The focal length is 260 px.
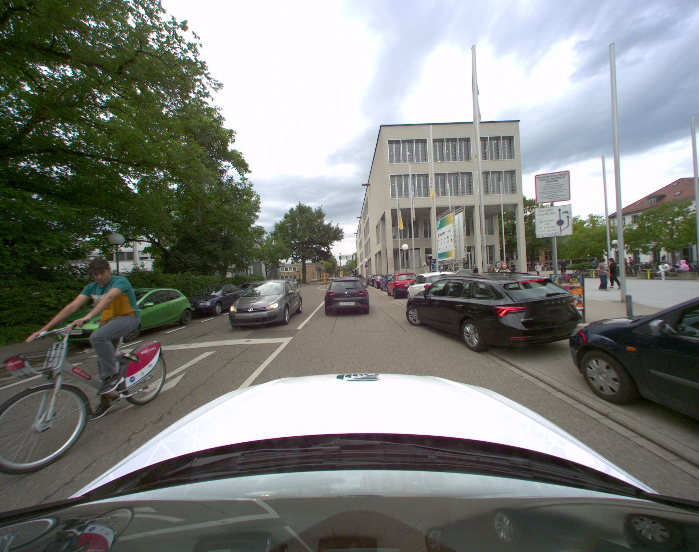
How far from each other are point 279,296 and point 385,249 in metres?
29.4

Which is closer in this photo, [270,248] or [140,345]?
[140,345]

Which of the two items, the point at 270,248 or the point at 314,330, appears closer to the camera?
the point at 314,330

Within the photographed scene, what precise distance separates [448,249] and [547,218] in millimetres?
61441

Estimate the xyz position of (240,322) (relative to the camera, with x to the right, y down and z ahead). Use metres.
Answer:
(-3.38, 1.41, 7.74)

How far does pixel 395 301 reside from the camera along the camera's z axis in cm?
1439

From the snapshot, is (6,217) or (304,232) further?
(304,232)

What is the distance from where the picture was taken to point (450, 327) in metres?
5.81

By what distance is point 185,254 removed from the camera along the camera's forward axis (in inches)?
696

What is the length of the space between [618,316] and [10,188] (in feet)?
48.8

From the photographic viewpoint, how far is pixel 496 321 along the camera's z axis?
443 centimetres

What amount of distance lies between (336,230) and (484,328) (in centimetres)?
5514

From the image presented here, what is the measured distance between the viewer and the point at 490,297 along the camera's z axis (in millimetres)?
4748

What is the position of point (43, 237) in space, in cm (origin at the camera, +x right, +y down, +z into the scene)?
(-979, -115, 822)

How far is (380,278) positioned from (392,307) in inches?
592

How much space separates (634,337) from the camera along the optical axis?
2.63 metres

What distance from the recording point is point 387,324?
25.6 feet

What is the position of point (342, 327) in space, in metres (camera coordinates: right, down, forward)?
(-0.33, 1.50, 7.42)

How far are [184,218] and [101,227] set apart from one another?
5.14 meters

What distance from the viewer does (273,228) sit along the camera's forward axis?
62728mm

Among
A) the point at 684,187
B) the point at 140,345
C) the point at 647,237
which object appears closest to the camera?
the point at 140,345

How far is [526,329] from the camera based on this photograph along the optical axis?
4285 millimetres

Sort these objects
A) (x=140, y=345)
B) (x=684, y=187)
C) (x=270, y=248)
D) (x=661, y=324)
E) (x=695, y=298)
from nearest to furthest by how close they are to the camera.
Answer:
(x=695, y=298) → (x=661, y=324) → (x=140, y=345) → (x=270, y=248) → (x=684, y=187)
